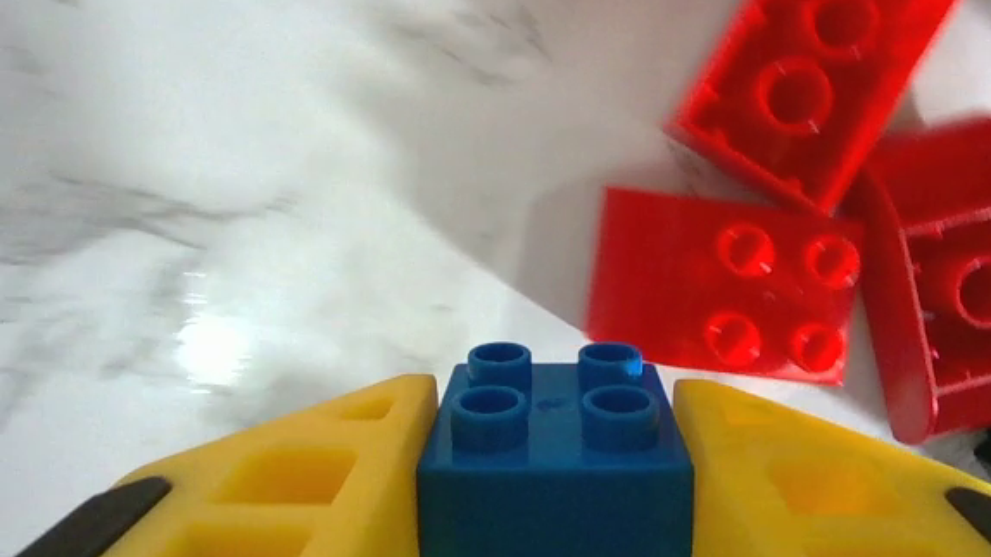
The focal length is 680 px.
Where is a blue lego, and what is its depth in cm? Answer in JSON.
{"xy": [553, 526], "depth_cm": 7.4}
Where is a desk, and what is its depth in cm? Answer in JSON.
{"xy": [208, 138], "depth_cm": 13.8}
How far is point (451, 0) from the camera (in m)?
0.138
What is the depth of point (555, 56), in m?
0.140
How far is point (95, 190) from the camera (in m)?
0.137
